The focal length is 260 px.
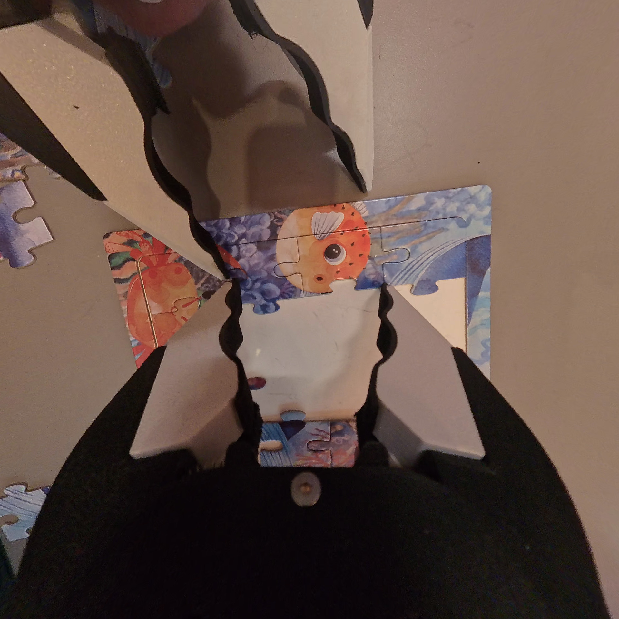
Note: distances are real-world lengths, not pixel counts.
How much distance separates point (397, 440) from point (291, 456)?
0.13 metres

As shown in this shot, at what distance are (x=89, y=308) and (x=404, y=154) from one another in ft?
0.66

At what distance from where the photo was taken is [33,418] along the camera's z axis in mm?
170

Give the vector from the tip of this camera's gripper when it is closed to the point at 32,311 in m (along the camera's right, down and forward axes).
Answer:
(-0.169, 0.016, 0.005)

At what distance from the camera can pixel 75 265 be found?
15.2 cm

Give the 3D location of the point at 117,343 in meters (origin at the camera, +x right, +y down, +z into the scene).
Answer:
(-0.118, 0.021, 0.161)

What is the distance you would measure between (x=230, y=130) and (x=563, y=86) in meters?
0.17

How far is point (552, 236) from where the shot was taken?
0.15 metres

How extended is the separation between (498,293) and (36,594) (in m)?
0.20

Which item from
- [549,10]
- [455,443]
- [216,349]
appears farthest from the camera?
[549,10]

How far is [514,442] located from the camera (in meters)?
0.06

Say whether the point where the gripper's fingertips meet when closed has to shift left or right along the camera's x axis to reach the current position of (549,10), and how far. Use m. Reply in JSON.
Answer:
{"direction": "right", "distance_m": 0.117}

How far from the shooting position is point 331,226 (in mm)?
147

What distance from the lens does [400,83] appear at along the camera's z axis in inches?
5.26

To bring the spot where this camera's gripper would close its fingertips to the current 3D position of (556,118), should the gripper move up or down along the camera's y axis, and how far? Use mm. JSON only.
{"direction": "up", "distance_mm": 85}

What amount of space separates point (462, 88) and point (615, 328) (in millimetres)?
164

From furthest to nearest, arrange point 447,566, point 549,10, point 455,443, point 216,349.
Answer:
point 549,10
point 216,349
point 455,443
point 447,566

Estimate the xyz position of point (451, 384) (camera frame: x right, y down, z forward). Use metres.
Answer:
(0.041, 0.022, 0.076)

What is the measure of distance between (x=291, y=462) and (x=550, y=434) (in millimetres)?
169

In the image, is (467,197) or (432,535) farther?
(467,197)

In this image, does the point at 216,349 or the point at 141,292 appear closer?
the point at 216,349

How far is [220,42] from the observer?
131 millimetres

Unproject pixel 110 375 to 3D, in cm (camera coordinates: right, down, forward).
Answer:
(-12.6, 4.2, 16.4)

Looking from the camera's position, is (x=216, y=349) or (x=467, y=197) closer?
(x=216, y=349)

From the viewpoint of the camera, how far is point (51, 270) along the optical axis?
6.02 inches

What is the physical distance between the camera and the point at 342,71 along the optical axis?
87 mm

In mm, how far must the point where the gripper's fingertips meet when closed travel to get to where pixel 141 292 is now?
101
